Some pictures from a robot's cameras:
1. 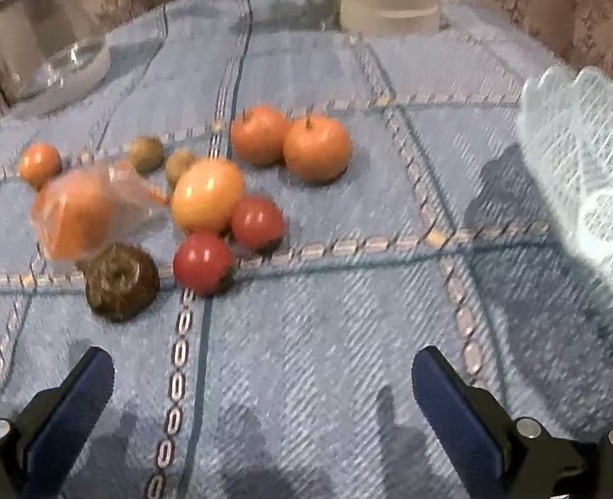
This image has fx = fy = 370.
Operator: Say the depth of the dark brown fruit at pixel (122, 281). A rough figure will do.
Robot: about 17 cm
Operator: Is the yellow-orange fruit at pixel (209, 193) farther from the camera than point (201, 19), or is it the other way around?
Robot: point (201, 19)
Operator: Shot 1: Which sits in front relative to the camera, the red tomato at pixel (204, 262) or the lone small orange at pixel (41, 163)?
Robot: the red tomato
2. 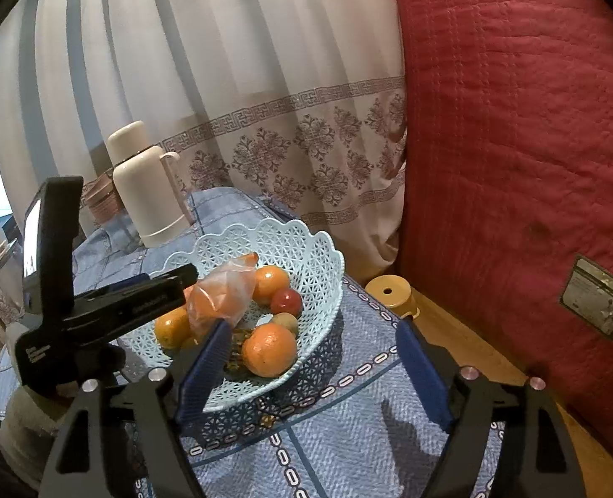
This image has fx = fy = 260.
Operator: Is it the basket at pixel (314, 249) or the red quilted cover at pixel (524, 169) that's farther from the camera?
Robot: the red quilted cover
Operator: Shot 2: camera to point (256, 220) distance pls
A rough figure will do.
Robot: about 43 cm
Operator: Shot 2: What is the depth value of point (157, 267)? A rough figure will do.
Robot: about 37 cm
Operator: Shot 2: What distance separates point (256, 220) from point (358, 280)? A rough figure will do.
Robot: about 73 cm
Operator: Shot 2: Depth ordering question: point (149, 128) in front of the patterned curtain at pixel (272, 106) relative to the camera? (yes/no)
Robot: yes
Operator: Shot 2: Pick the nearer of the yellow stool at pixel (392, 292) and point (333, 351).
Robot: point (333, 351)
